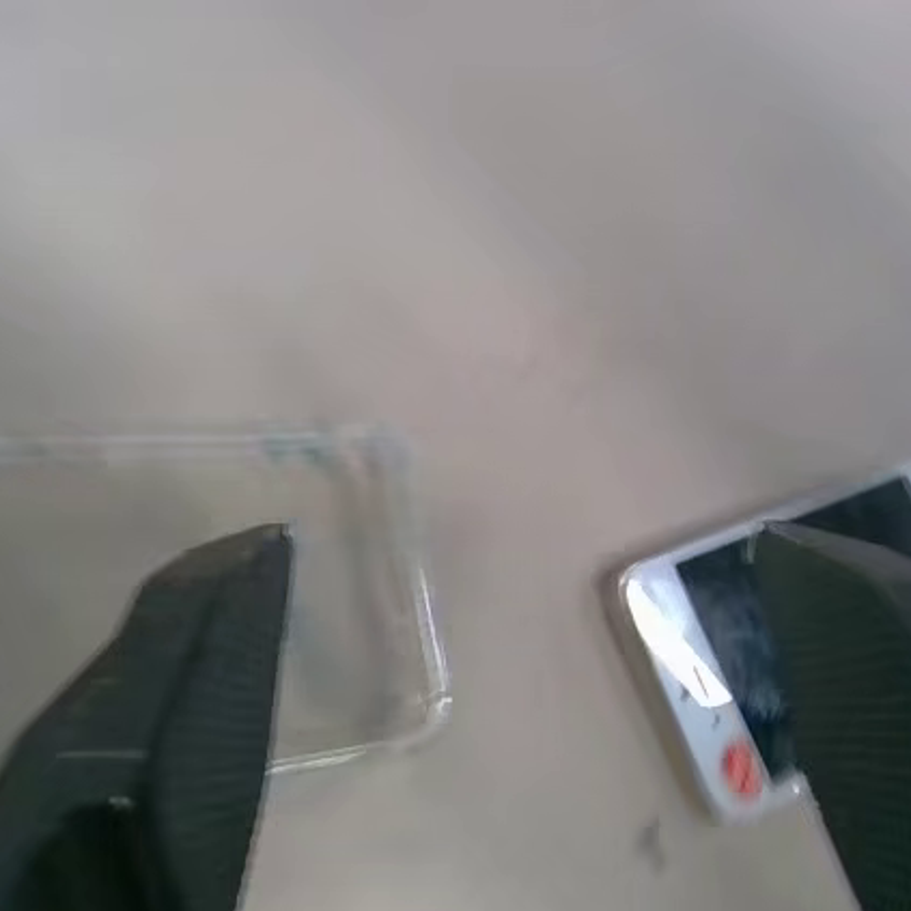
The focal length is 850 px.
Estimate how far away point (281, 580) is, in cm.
9.9
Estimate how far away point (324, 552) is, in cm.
16.0
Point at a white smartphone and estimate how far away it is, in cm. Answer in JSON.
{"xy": [683, 601], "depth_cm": 18.5}
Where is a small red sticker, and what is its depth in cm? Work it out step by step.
Position in the image: (741, 769)
Opposite edges: (741, 741), (741, 797)
Size in the image = 797 - 741 = 56 px
True size ≈ 1.1 cm
Distance = focal length * true size / size in the image = 850 * 1.1 / 56 = 16.7 cm
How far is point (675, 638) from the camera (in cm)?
18.1
